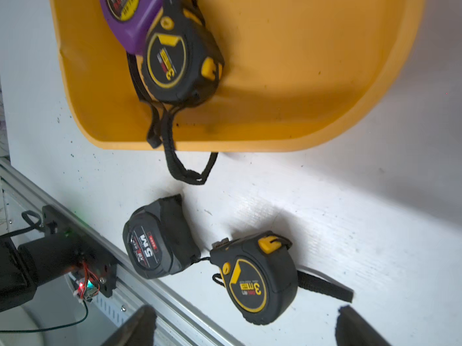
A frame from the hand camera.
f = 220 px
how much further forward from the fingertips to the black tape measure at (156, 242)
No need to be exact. Roughly 11 centimetres.
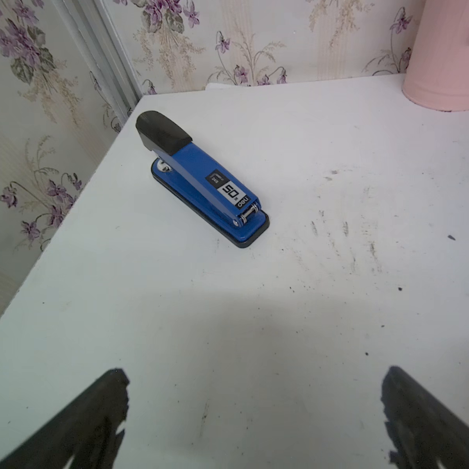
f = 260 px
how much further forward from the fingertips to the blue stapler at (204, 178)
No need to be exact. Roughly 15 centimetres.
